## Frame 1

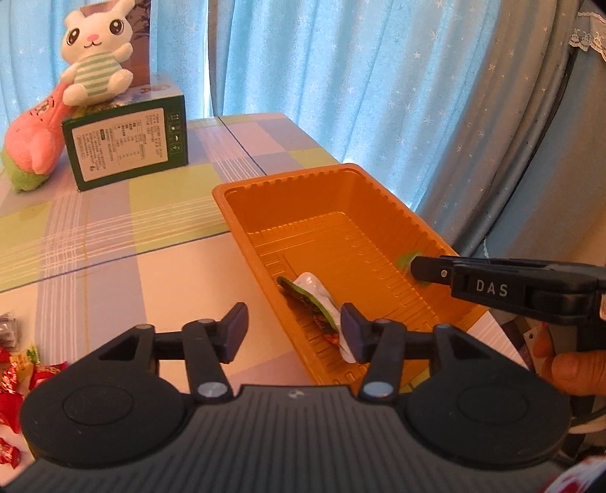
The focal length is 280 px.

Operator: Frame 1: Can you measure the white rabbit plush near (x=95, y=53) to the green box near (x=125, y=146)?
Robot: approx. 16.4cm
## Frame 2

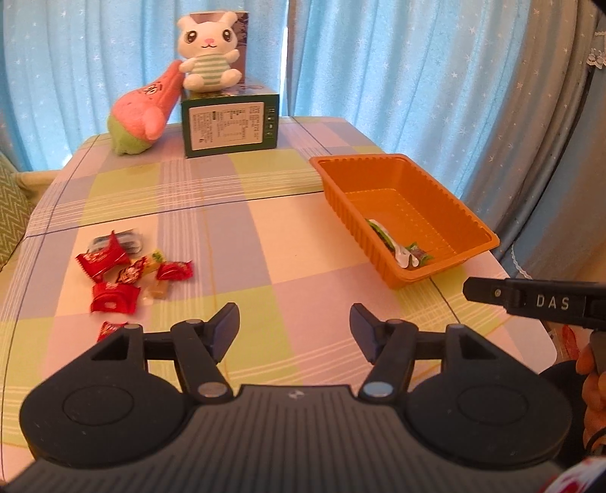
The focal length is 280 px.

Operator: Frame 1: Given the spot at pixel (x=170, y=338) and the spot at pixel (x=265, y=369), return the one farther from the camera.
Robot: the spot at pixel (x=265, y=369)
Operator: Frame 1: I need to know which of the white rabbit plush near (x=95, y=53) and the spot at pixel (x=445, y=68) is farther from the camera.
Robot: the spot at pixel (x=445, y=68)
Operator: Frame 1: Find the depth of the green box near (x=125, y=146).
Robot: approx. 36.5cm
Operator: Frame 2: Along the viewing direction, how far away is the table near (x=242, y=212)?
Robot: approx. 43.3cm
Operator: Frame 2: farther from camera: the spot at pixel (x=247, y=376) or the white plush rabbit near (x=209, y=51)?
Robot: the white plush rabbit near (x=209, y=51)
